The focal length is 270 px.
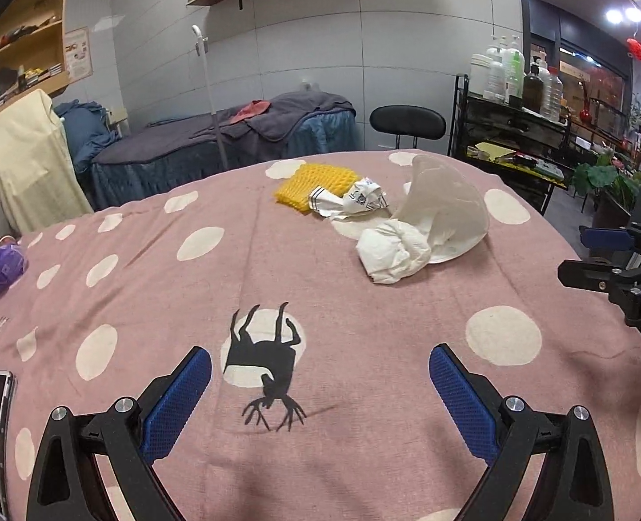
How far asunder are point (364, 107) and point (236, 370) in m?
1.323

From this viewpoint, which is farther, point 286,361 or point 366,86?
point 366,86

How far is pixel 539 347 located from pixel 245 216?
354 mm

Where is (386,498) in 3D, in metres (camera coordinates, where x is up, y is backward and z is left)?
(-0.123, -0.098, -0.034)

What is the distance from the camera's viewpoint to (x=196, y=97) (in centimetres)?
151.0

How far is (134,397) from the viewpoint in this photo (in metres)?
0.166

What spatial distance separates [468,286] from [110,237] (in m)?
0.567

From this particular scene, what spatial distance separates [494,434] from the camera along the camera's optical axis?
0.054m

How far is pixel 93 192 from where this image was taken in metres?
1.369

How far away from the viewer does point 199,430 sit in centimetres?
13.8

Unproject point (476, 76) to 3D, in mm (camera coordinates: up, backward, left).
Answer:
(635, -661, -528)

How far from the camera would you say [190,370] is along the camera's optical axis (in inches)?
3.51

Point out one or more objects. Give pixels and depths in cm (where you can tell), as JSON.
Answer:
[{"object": "pink polka-dot cloth", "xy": [151, 292], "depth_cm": 26.3}, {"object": "covered massage bed", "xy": [231, 150]}, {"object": "crumpled printed wrapper", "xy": [351, 198], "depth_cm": 29.7}, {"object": "mask", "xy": [447, 203], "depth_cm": 23.2}, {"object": "yellow foam net", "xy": [315, 184]}]

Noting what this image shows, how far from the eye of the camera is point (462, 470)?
0.102 metres

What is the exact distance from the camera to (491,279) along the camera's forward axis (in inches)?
9.37

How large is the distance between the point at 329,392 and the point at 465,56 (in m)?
1.310

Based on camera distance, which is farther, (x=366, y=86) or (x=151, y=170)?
(x=366, y=86)

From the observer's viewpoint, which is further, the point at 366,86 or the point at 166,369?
the point at 366,86
